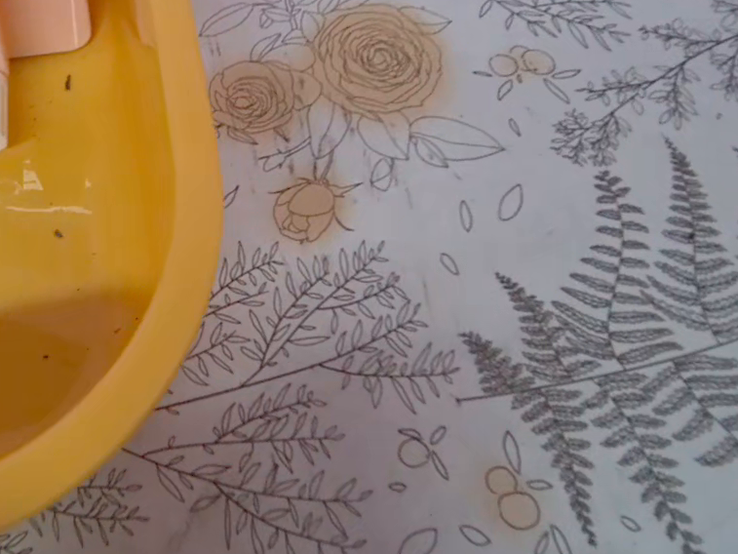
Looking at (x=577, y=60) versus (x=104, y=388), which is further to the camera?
(x=577, y=60)

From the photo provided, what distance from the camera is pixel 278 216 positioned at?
0.186 m

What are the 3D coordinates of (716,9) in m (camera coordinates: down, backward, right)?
(-0.079, -0.252, 0.100)

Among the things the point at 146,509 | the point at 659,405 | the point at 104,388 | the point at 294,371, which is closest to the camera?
the point at 104,388

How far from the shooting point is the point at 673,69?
0.782 ft

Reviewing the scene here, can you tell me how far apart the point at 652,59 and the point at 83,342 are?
0.189 meters

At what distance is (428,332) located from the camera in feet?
0.606

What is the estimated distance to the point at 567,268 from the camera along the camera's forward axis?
7.94 inches

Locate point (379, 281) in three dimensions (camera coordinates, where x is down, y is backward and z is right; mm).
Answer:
(1, -187, 1)

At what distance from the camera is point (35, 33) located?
0.563 feet

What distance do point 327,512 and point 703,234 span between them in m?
0.124

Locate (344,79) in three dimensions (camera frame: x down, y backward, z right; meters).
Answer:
(-0.057, -0.211, -0.009)

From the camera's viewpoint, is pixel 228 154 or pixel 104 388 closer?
pixel 104 388

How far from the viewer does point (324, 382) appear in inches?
6.77

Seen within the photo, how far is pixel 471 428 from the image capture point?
17.8 cm

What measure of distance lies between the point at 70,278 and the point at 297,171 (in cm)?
7.1

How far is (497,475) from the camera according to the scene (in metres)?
0.175

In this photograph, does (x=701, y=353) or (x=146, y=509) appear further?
(x=701, y=353)

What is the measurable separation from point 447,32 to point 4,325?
0.161 metres

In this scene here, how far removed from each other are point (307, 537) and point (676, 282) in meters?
0.115

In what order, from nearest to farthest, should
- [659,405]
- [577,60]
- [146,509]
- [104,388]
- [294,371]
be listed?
[104,388], [146,509], [294,371], [659,405], [577,60]

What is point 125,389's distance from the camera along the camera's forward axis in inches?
3.41

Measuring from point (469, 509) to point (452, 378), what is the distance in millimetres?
29
